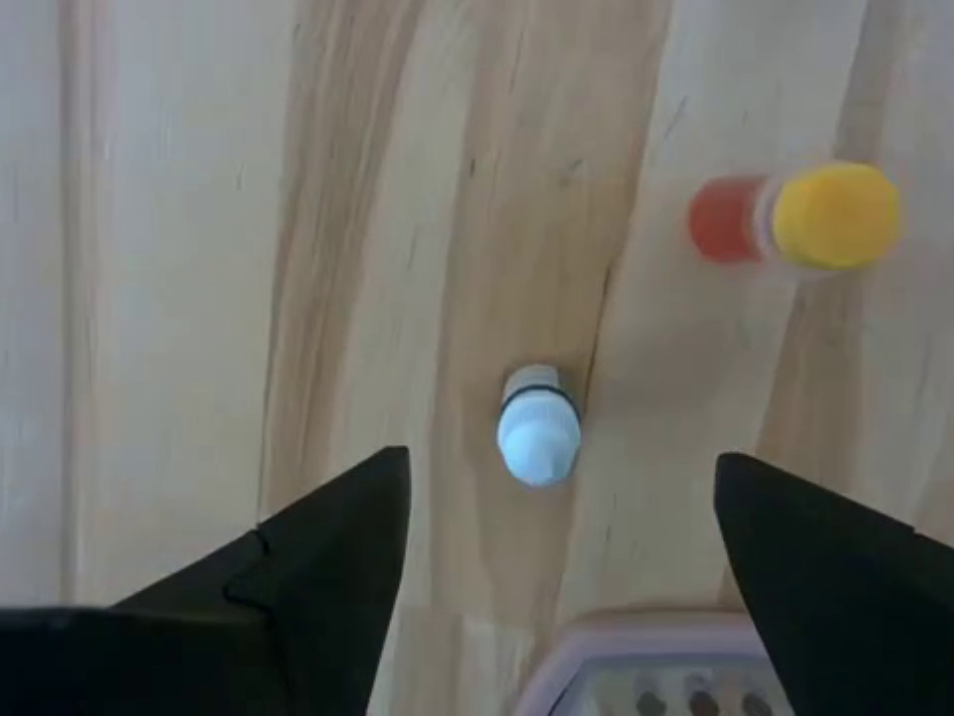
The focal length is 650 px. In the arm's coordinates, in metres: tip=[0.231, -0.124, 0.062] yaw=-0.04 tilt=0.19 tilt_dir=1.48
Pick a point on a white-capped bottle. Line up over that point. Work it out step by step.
White-capped bottle: pixel (539, 422)
Where the gripper would land: (557, 449)
Gap right in the picture ≈ -0.003 m
Gap up in the picture ≈ 0.004 m
Picture right, in the arm's axes = (cos(yaw), sin(yaw)) = (cos(-0.04), sin(-0.04)) = (0.999, -0.040)
Picture up, in the arm's axes = (-sin(yaw), cos(yaw)) = (0.040, 0.999)
Move = gap right × picture right + gap up × picture up = -0.003 × (0.999, -0.040) + 0.004 × (0.040, 0.999) = (-0.003, 0.004) m
New position = tip + move = (0.231, -0.124) + (-0.003, 0.004) = (0.228, -0.120) m
Length of the move = √((-0.003)² + 0.004²) = 0.005 m
Lined up before the move (within 0.02 m)? 0.005 < 0.02, so yes
